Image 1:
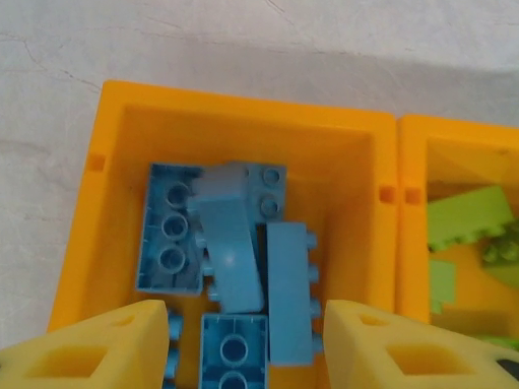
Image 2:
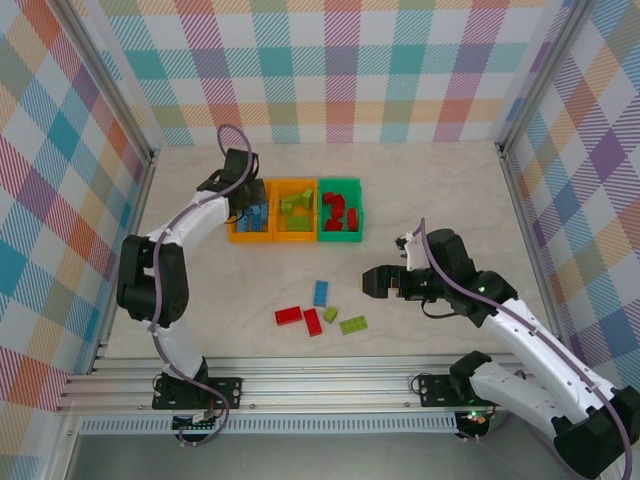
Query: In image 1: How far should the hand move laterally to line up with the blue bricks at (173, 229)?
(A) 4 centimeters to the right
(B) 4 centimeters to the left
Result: B
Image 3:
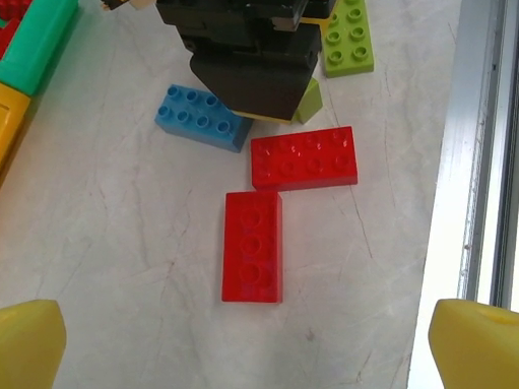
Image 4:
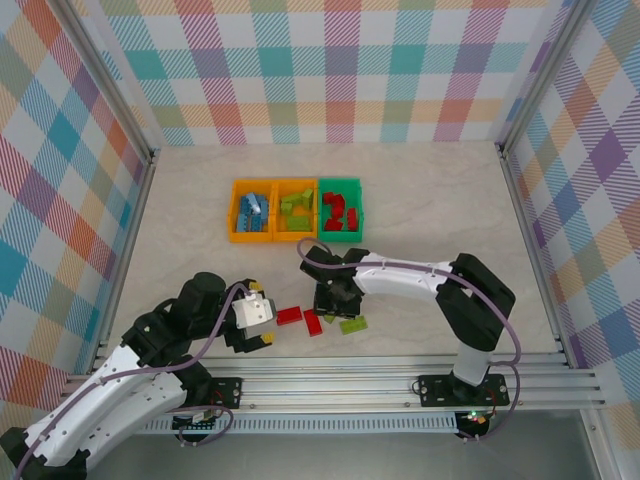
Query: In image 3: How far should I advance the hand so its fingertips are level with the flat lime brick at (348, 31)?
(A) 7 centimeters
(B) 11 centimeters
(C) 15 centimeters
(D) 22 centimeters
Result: D
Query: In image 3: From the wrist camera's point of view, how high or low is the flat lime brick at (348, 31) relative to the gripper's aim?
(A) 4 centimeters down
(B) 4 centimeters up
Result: B
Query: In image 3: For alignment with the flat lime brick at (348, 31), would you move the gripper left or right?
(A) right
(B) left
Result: A
